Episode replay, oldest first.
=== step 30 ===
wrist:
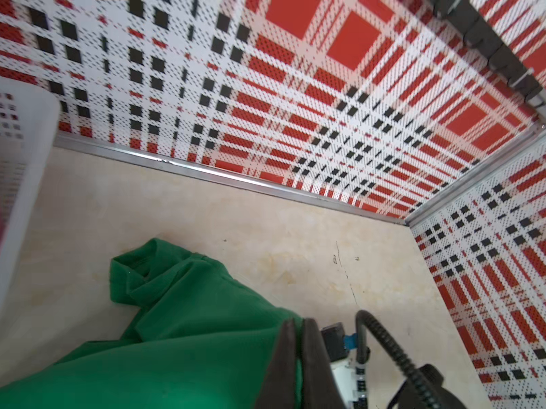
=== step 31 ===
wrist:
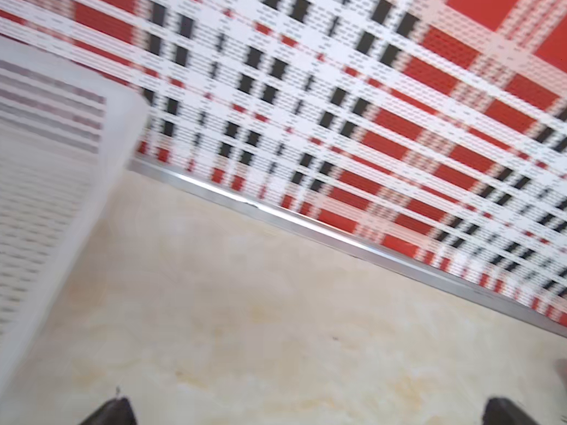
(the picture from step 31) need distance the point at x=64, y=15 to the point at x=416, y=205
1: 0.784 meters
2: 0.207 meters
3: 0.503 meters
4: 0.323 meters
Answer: 3: 0.503 meters
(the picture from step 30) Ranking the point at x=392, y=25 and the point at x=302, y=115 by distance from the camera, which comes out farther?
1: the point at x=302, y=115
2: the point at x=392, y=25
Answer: 1: the point at x=302, y=115
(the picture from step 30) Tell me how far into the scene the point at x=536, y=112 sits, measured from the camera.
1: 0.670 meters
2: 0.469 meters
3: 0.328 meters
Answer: 2: 0.469 meters
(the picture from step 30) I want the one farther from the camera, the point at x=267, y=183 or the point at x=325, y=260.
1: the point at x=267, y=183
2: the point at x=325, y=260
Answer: 1: the point at x=267, y=183
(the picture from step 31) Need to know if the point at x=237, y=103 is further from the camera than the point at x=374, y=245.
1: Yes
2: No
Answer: 2: No
